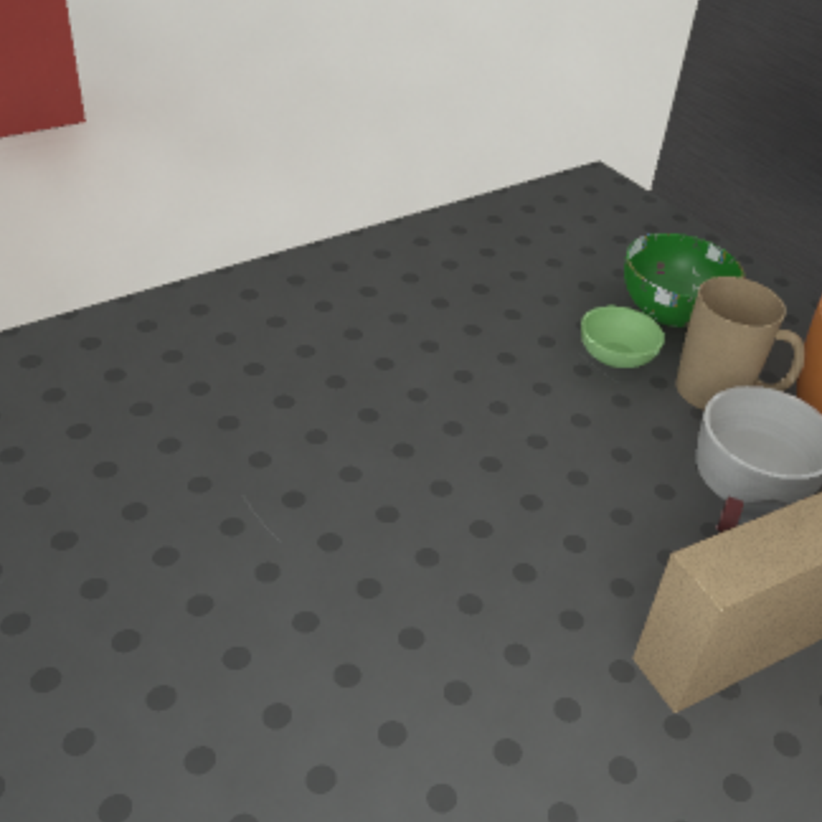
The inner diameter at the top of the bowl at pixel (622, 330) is 7.7 cm.
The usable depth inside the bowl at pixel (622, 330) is 3.0 cm.
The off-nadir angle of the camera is 49°.
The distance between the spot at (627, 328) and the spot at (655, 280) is 10.6 cm.
